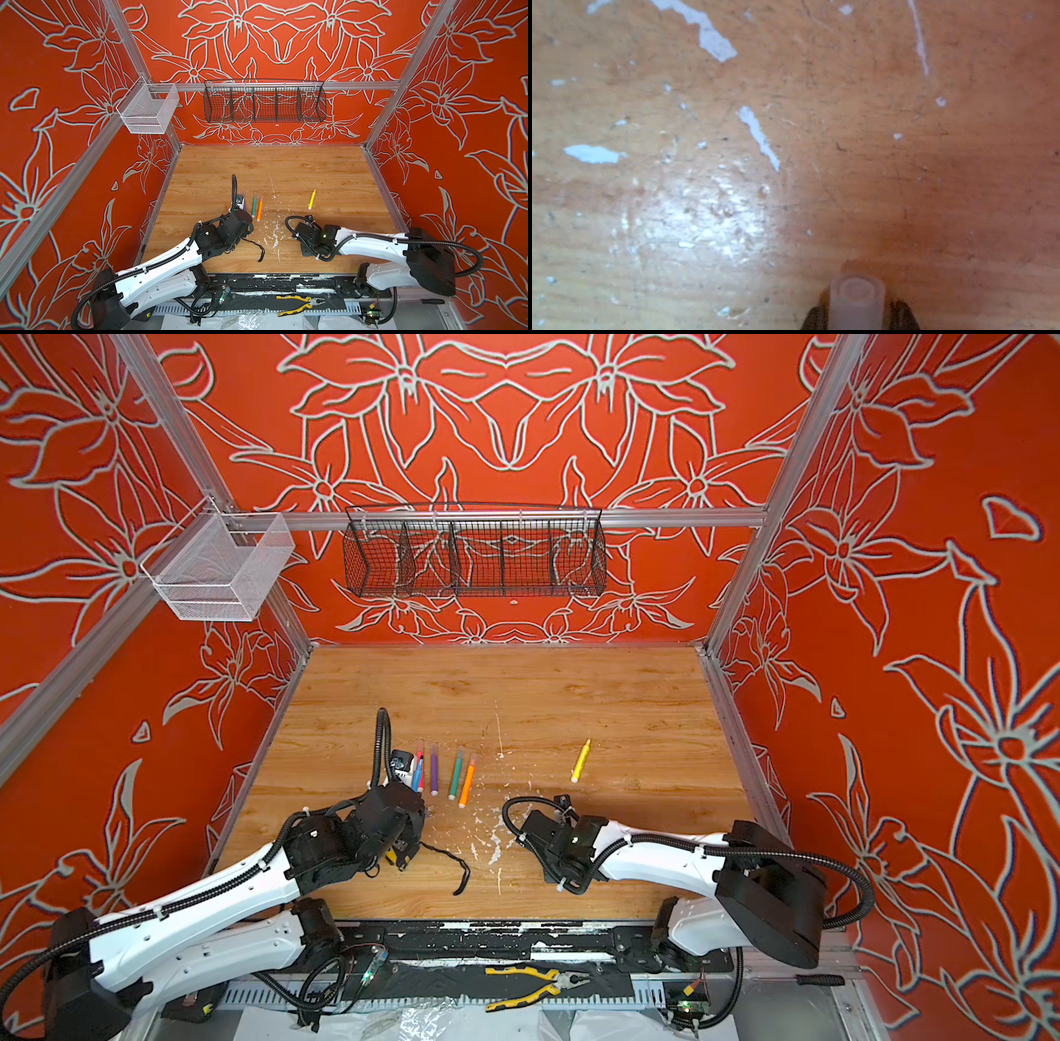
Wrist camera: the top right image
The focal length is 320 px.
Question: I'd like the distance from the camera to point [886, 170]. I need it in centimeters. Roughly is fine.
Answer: Close to 9 cm.

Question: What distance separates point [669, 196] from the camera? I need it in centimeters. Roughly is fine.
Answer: Somewhere near 10 cm.

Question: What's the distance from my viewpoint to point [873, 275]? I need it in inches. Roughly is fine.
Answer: It's roughly 4 in from the lens.

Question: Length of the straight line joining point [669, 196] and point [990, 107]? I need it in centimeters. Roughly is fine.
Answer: I'd say 9 cm.

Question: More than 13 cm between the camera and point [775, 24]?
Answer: no

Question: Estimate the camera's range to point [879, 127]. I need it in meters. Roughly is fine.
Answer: It's about 0.09 m away.

